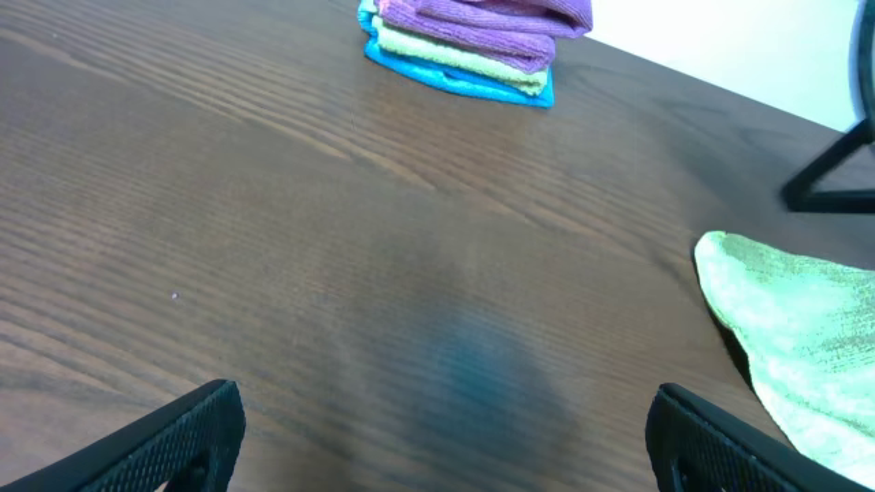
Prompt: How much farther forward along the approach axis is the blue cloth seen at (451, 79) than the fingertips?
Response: About 0.332 meters.

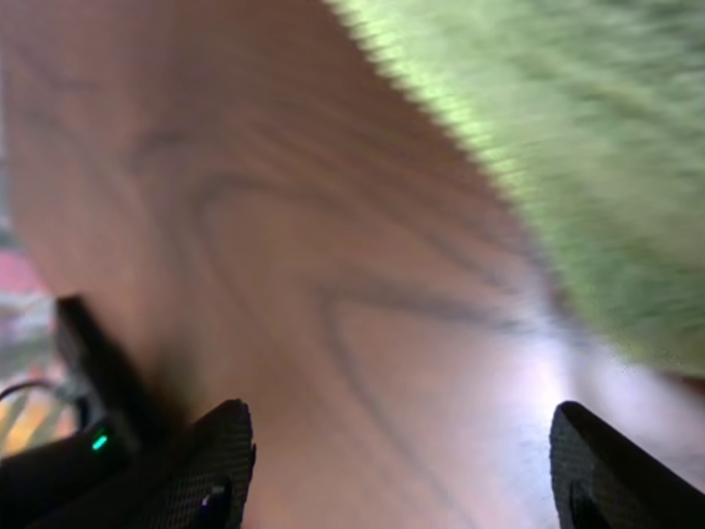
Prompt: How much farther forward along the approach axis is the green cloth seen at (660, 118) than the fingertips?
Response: About 0.030 meters.

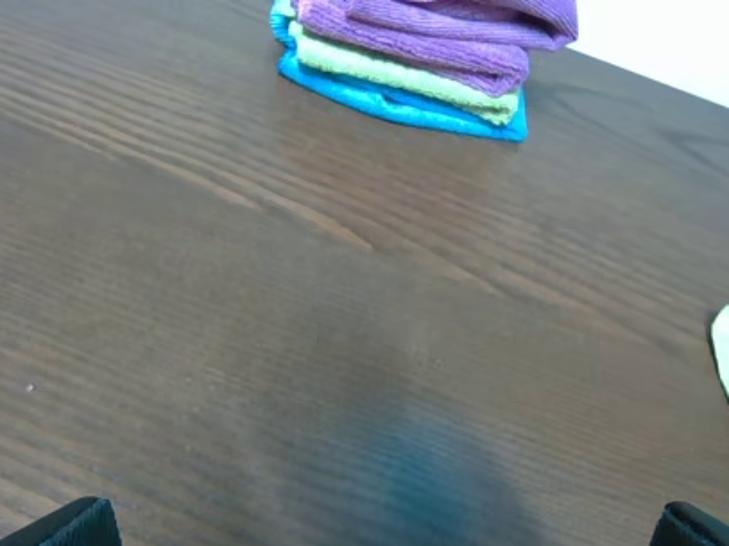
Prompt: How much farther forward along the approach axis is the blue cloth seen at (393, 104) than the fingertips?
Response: About 0.332 meters.

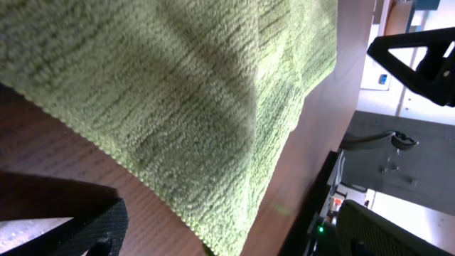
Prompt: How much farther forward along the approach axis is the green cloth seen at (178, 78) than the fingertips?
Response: About 0.025 meters.

